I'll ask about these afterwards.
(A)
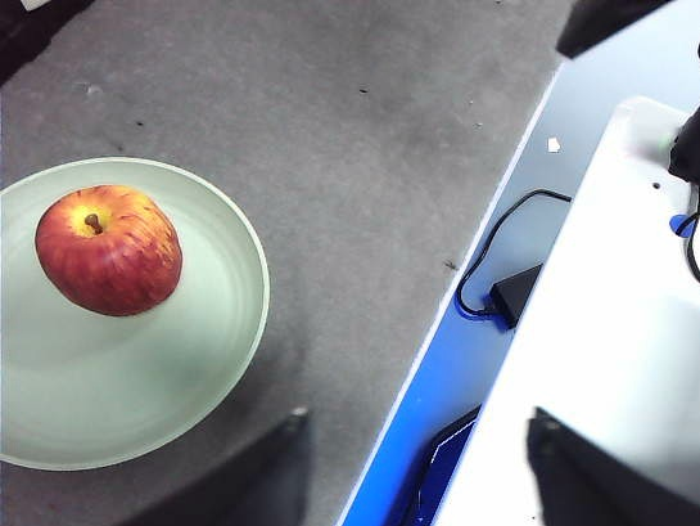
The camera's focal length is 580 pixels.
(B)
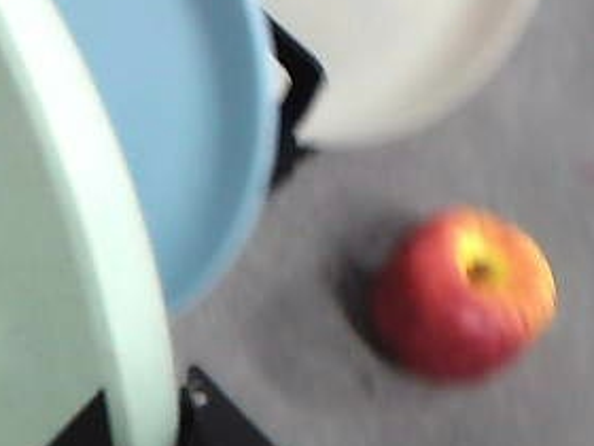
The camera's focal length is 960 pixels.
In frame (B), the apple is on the right.
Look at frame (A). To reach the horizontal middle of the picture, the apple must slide right.
